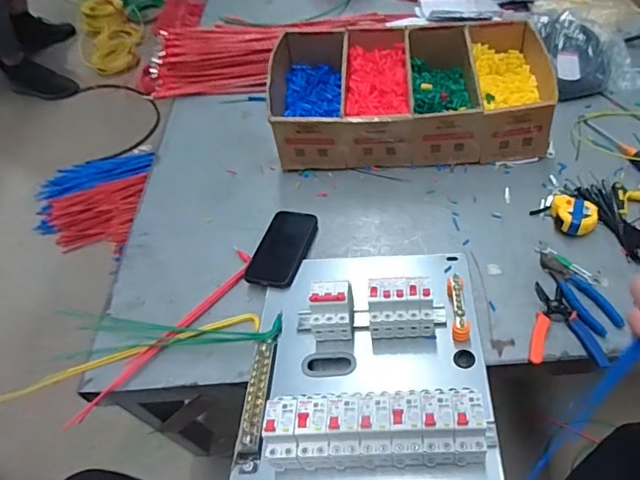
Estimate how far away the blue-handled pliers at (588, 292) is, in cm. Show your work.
Edges: (539, 252), (624, 326)
True size across the view ≈ 17.5 cm
Size in pixels = √((624 - 539)² + (326 - 252)²) = 113 px
Focal length ≈ 470 px
Distance from the camera = focal length · true size / size in pixels = 470 · 17.5 / 113 = 72.8 cm
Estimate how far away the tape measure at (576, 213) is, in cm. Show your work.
Edges: (549, 213), (598, 213)
True size across the view ≈ 8.4 cm
Size in pixels = 598 - 549 = 49 px
Distance from the camera = focal length · true size / size in pixels = 470 · 8.4 / 49 = 80.6 cm
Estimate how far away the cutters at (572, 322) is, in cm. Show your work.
Edges: (539, 282), (539, 363)
True size across the view ≈ 12.0 cm
Size in pixels = 363 - 282 = 81 px
Distance from the camera = focal length · true size / size in pixels = 470 · 12.0 / 81 = 69.6 cm
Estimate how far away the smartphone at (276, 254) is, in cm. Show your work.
Edges: (301, 212), (261, 287)
True size across the view ≈ 14.4 cm
Size in pixels = √((301 - 261)² + (287 - 212)²) = 85 px
Distance from the camera = focal length · true size / size in pixels = 470 · 14.4 / 85 = 79.6 cm
